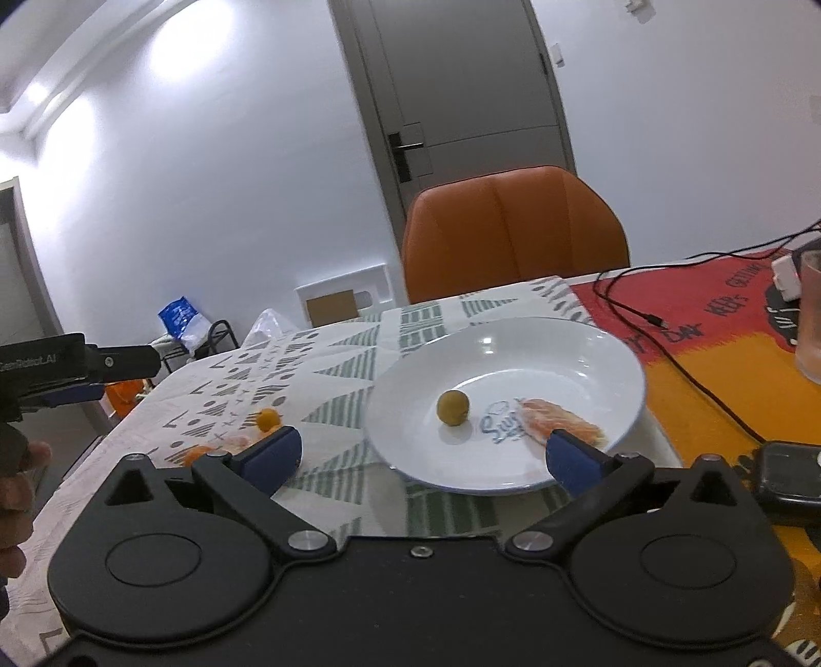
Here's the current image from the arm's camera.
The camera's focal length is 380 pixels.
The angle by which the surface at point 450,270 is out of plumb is 23°.
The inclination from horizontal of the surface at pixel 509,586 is 21°.
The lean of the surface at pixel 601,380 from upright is 49°.
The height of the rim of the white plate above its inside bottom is 34mm.
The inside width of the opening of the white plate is 193mm.
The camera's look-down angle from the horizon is 24°.
